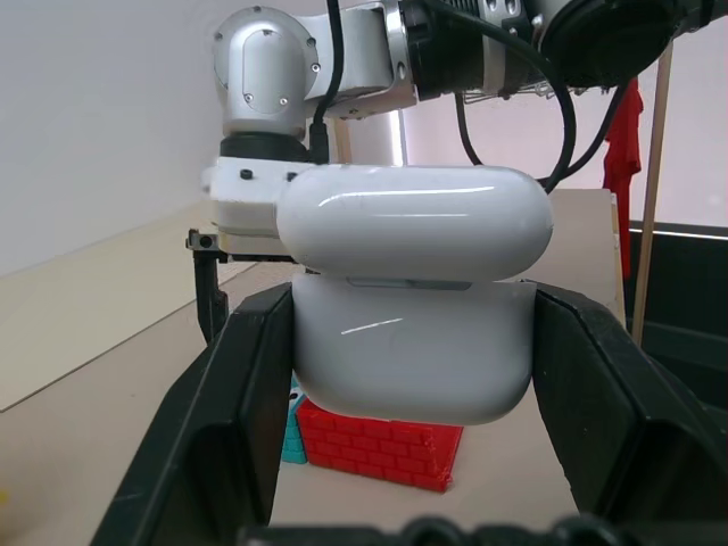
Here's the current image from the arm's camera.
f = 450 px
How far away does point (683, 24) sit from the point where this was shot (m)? 0.231
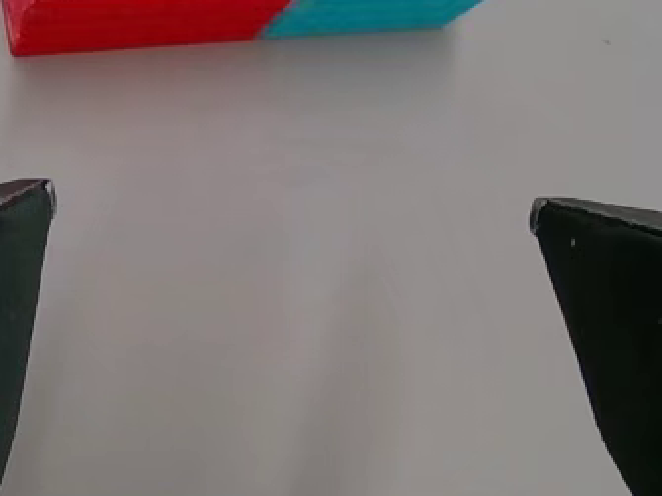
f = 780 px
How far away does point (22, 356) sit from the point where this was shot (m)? 0.089
